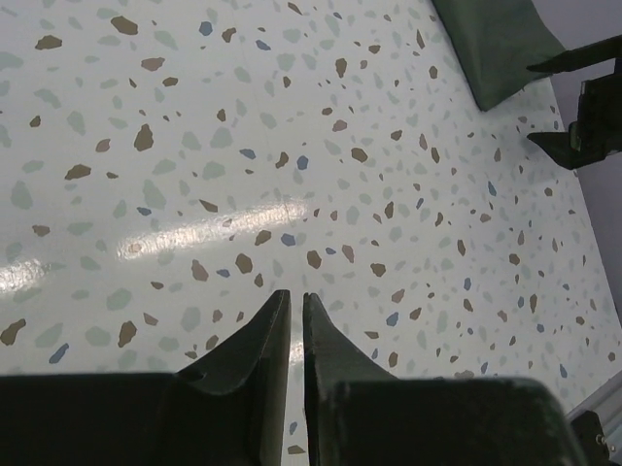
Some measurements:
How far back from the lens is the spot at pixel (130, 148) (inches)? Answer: approximately 12.5in
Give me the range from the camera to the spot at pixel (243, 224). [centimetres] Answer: approximately 35.1cm
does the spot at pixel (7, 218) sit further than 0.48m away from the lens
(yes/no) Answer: no
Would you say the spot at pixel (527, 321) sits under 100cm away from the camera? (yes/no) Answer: yes
